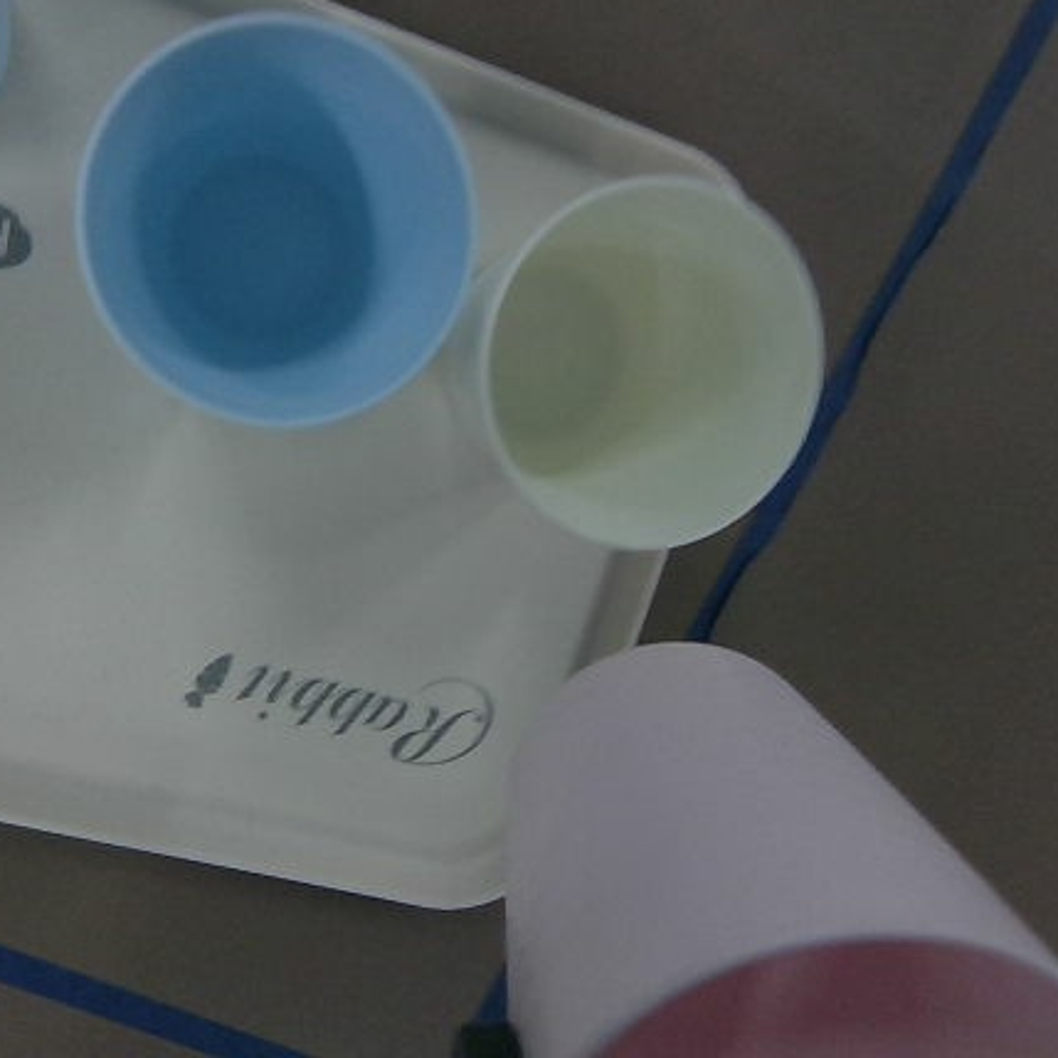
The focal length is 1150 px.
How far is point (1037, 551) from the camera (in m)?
0.369
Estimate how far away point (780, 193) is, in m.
0.333
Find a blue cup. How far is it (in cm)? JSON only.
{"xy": [279, 196], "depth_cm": 29.9}
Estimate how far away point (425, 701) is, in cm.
32.8
